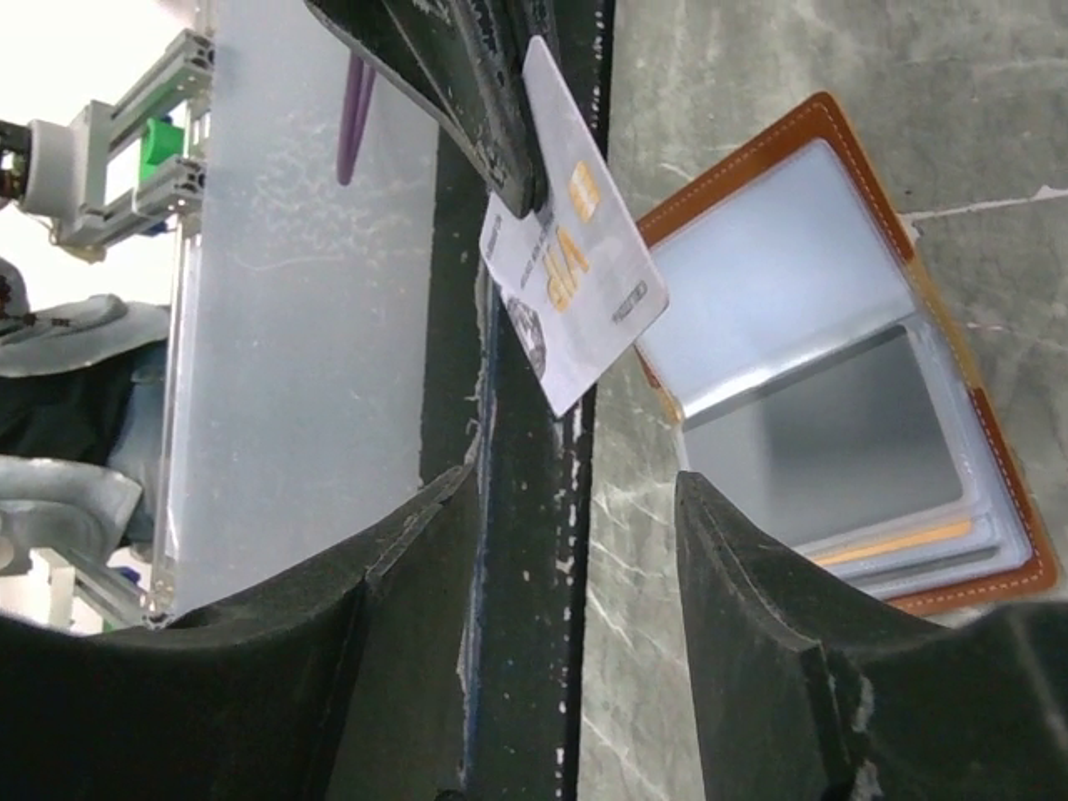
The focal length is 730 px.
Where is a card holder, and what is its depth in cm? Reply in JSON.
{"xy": [806, 357], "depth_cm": 23.2}
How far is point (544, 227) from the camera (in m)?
0.15
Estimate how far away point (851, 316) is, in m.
0.22
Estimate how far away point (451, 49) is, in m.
0.14
